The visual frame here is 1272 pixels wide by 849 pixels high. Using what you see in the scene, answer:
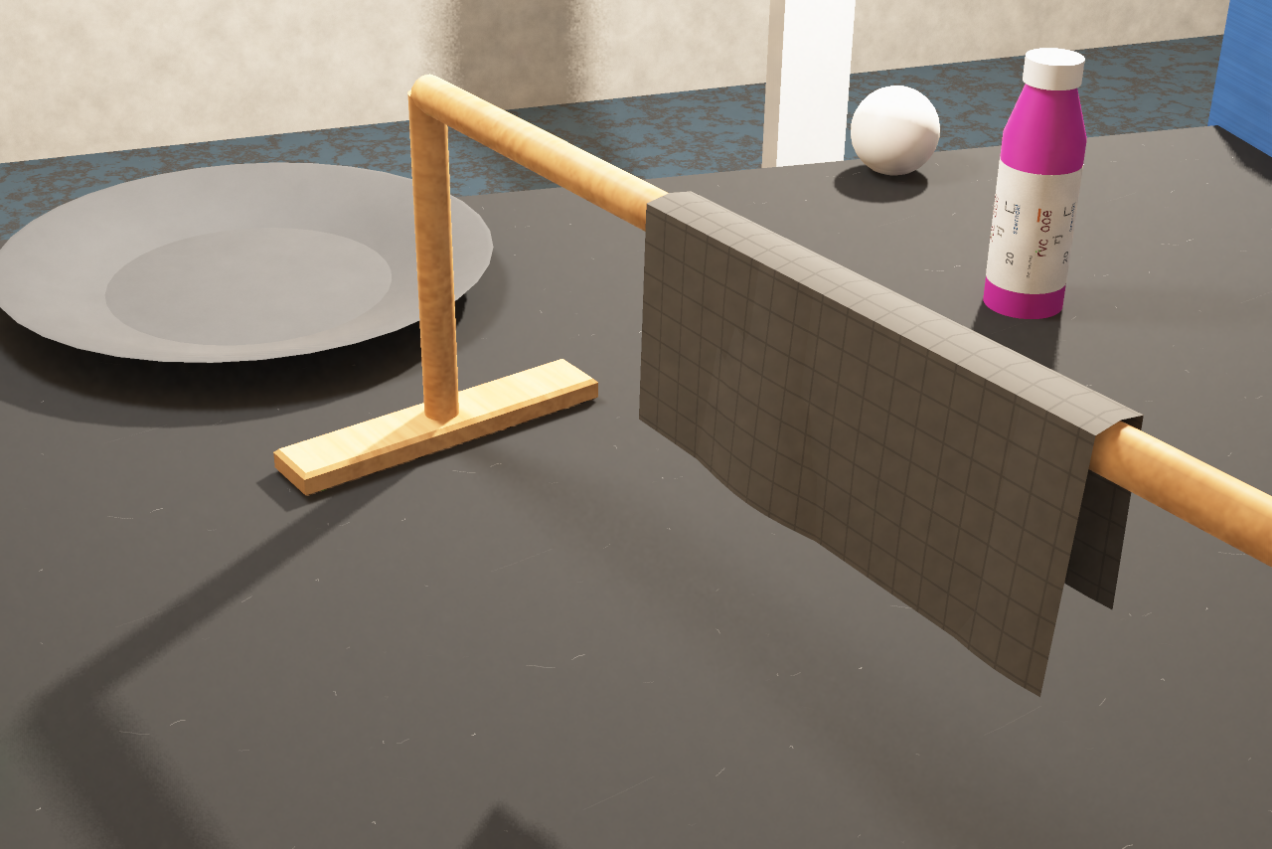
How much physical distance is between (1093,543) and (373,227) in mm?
605

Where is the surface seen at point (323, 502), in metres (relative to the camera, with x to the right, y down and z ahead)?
(-0.139, 0.035, 0.783)

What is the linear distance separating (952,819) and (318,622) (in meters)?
0.261

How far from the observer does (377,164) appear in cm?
348.1

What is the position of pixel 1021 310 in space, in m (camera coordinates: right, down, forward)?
(0.208, -0.062, 0.954)

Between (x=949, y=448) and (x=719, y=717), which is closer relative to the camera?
(x=949, y=448)

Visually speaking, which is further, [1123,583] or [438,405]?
[438,405]

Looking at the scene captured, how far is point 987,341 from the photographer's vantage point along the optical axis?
21.02 inches

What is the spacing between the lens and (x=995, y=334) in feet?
3.081

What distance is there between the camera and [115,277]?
978mm

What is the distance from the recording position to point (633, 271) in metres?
1.004

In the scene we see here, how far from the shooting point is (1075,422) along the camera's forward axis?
0.491m

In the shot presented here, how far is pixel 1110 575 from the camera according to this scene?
0.525 m

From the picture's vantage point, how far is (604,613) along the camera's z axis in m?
0.711

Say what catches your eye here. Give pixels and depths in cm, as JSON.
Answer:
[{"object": "bottle", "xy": [1037, 189], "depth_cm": 92.0}]

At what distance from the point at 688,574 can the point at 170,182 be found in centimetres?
48.7

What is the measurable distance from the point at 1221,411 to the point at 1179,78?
3385 mm

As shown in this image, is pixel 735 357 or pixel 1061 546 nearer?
pixel 1061 546
